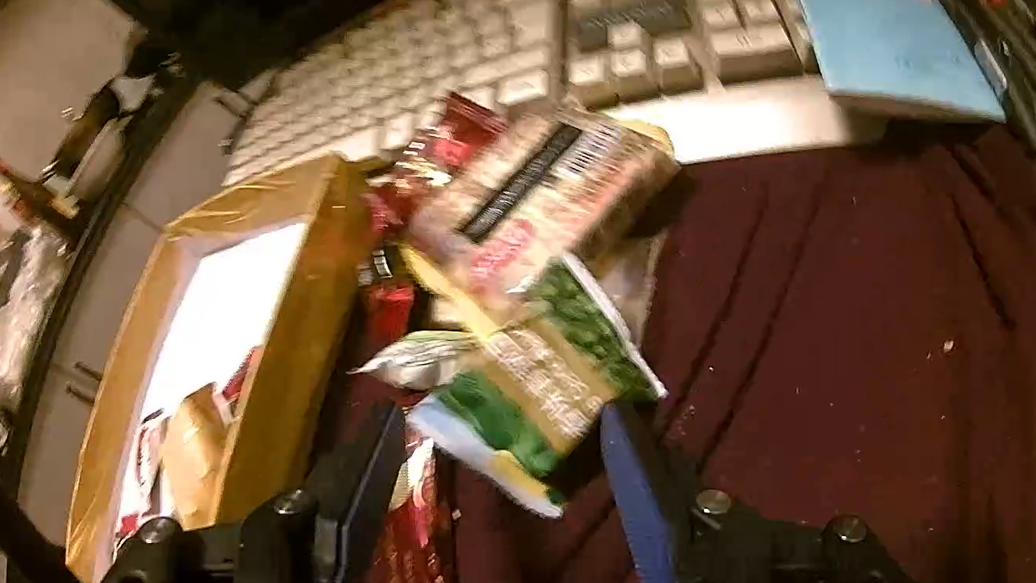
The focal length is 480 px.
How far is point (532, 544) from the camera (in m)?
0.13
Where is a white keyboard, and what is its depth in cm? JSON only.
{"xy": [666, 19], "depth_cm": 18.2}
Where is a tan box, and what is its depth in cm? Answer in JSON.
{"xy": [272, 431], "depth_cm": 16.8}
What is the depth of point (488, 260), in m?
0.16
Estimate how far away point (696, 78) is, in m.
0.17
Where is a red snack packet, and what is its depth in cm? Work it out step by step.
Location: (440, 149)
Edges: (371, 213), (481, 107)
Size in the image = √((481 - 371)² + (213 - 107)²) = 153 px
Real size ≈ 6.9 cm
Distance = focal length × real size / size in the image = 480 × 6.9 / 153 = 21.6 cm
